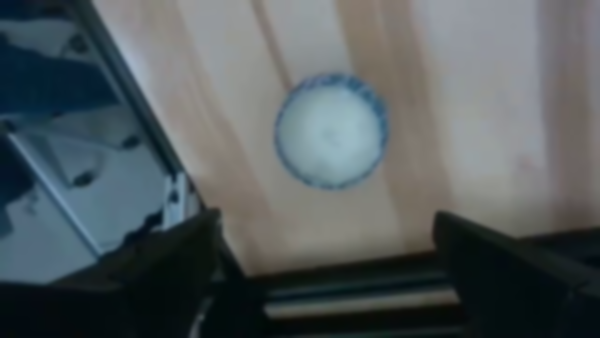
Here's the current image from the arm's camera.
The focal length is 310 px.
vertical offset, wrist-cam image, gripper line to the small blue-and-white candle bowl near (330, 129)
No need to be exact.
up by 15mm
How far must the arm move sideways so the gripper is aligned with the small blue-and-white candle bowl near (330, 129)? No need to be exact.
right by 8mm
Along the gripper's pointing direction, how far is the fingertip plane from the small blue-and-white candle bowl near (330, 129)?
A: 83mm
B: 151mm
A
